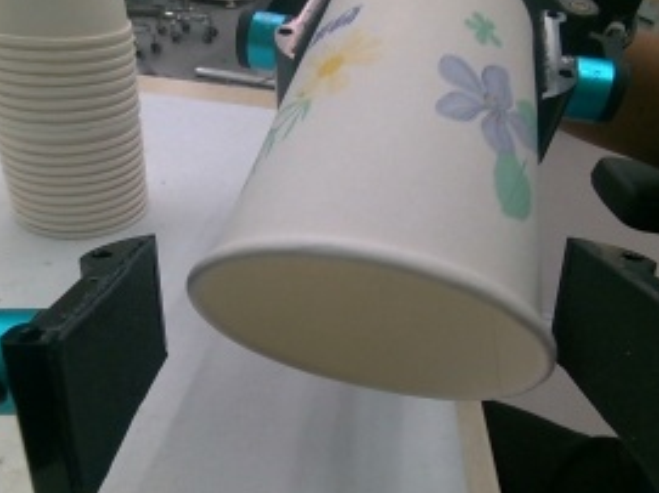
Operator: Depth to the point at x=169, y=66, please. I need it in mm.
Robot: It's roughly 2744 mm from the lens.
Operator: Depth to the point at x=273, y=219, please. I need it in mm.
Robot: It's roughly 69 mm from the lens.
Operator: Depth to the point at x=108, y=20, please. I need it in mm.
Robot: It's roughly 236 mm from the lens.
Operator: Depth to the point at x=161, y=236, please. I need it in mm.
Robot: It's roughly 284 mm from the lens.
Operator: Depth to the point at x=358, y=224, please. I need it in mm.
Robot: It's roughly 65 mm from the lens.
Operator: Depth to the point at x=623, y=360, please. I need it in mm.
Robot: It's roughly 83 mm from the lens.
